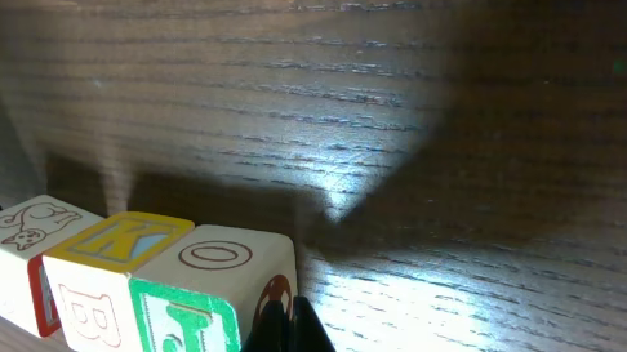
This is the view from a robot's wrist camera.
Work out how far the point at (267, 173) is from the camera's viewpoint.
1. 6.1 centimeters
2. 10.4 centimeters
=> 2
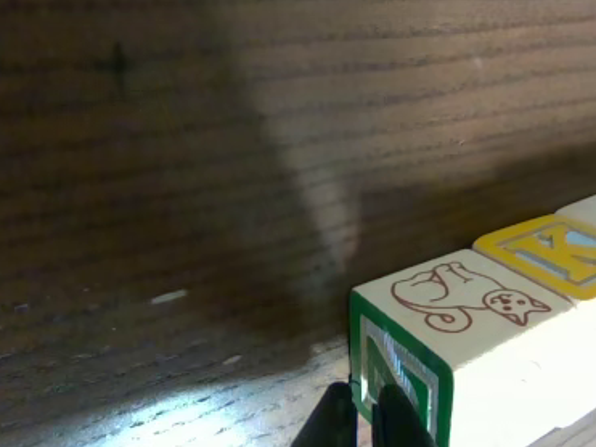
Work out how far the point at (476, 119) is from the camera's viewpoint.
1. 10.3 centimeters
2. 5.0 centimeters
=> 1
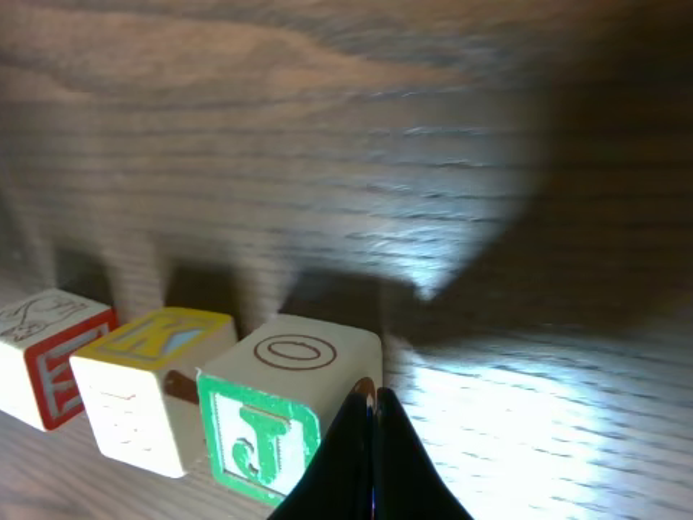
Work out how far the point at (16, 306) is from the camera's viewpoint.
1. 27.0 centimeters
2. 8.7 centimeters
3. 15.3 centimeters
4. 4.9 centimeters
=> 3
